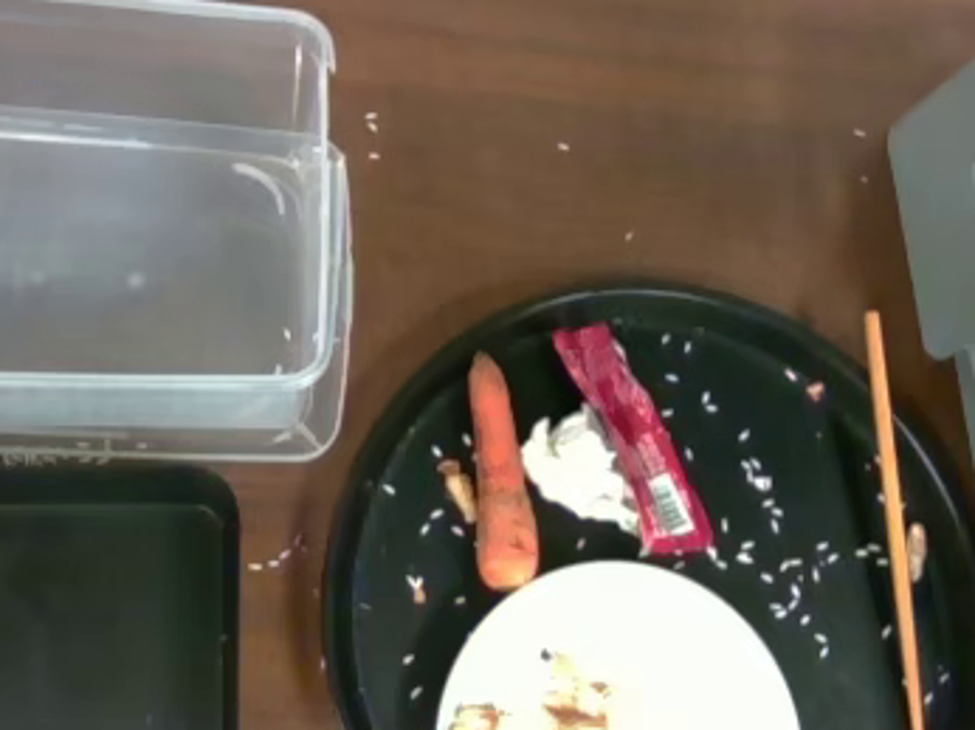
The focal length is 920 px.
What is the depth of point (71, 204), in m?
0.49
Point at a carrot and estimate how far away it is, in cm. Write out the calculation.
Position in the image: (508, 520)
Opposite edges: (498, 366), (509, 589)
Size in pixels = sqrt((509 - 498)^2 + (589 - 366)^2) = 223 px
Real size: about 11.9 cm
Distance from the camera = focal length * real size / size in pixels = 920 * 11.9 / 223 = 49.1 cm
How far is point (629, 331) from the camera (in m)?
0.52
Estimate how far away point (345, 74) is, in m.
0.54
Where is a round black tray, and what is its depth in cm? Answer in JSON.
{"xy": [719, 353], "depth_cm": 52.5}
